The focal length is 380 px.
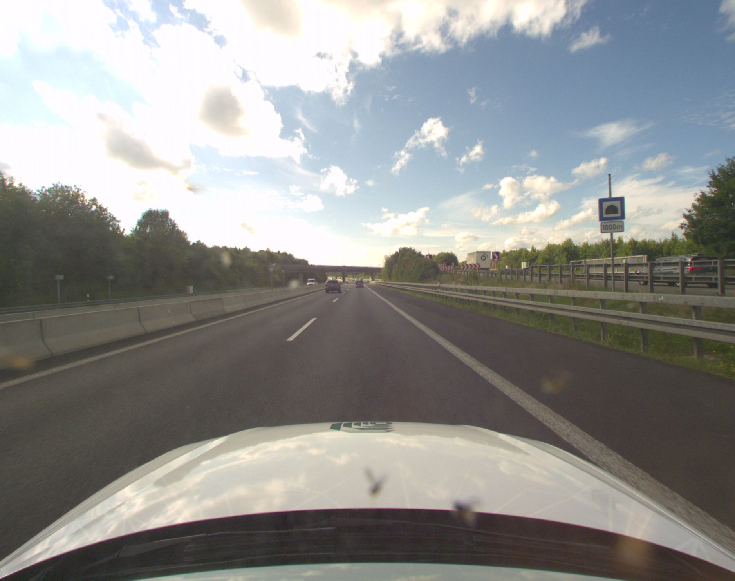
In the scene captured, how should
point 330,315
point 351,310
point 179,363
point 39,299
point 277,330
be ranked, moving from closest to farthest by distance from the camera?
point 179,363
point 277,330
point 330,315
point 351,310
point 39,299

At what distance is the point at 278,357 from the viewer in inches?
297

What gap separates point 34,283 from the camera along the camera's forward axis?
29.3 meters

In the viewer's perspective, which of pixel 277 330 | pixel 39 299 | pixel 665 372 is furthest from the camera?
pixel 39 299

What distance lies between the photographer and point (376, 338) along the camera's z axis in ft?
33.1

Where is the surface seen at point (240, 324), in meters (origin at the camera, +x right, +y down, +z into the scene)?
(-4.60, 1.20, 13.55)

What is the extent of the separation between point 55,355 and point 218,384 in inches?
195

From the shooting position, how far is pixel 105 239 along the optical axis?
33.4 metres

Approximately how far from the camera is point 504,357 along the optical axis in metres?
7.45

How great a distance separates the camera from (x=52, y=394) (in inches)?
202

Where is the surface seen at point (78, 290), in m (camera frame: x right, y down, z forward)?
(-27.58, 0.02, 35.37)

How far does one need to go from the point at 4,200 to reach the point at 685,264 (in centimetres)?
4574

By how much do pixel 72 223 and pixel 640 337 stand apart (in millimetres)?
40014

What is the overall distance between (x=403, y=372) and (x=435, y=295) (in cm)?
2565

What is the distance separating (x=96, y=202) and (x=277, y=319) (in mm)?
30405

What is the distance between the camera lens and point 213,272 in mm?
66194

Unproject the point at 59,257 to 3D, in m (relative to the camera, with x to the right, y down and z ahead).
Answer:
(-25.32, -2.63, 30.30)

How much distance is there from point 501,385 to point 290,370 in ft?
11.0

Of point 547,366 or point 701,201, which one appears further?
point 701,201

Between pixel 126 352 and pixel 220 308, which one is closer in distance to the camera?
pixel 126 352

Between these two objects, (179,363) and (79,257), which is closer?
(179,363)

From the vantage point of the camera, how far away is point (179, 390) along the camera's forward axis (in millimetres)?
5395

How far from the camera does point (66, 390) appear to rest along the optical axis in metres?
5.39
